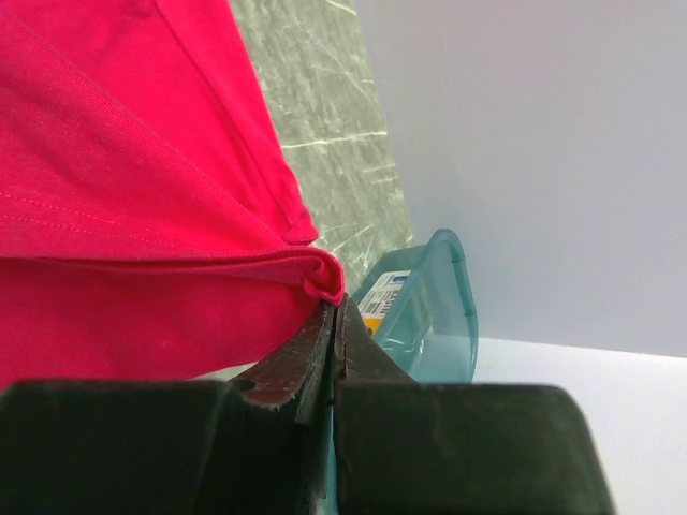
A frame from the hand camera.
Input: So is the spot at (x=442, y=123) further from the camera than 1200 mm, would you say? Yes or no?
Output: no
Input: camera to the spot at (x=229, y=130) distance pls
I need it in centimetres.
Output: I'd say 33.0 cm.
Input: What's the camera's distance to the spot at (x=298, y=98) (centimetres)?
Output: I'd estimate 41.9 cm.
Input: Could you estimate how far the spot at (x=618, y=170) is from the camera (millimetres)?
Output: Approximately 468 mm.
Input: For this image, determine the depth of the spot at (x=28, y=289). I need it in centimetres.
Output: It's roughly 20.9 cm from the lens.
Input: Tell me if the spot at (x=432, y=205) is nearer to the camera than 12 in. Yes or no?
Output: no
